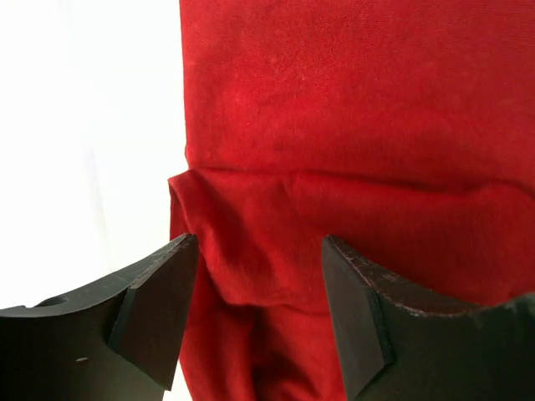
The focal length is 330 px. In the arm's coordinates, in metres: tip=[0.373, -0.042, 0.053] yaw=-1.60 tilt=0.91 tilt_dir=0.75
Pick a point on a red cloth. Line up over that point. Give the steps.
Red cloth: at (369, 123)
Spot straight below the gripper: (287, 228)
Offset right in the picture ≈ 0.036 m
Offset up in the picture ≈ 0.052 m
Picture right, in the arm's axes = (cos(yaw), sin(yaw)) = (cos(-1.60), sin(-1.60)) = (-0.029, -1.000)
Picture up, in the arm's axes = (-sin(yaw), cos(yaw)) = (1.000, -0.029)
Move = offset right · picture right + offset up · picture up = 0.036 · (-0.029, -1.000) + 0.052 · (1.000, -0.029) = (0.051, -0.038) m
Goal = tip + move = (0.373, -0.042) + (0.051, -0.038) = (0.424, -0.080) m
Distance to move = √(0.051² + (-0.038)²) = 0.064 m
Lined up to begin with (within 0.02 m)? 0.064 ≥ 0.02, so no
